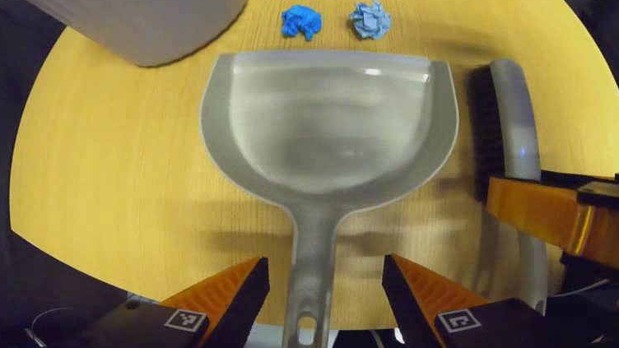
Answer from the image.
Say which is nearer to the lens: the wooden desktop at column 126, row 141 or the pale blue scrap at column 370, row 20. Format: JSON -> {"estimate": "pale blue scrap"}
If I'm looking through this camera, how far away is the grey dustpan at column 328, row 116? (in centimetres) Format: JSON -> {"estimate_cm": 20.7}
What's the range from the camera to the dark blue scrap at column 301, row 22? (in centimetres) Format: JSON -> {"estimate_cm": 20.7}
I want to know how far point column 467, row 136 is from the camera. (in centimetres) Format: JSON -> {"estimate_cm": 20.2}
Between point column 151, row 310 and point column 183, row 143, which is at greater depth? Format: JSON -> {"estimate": "point column 183, row 143"}
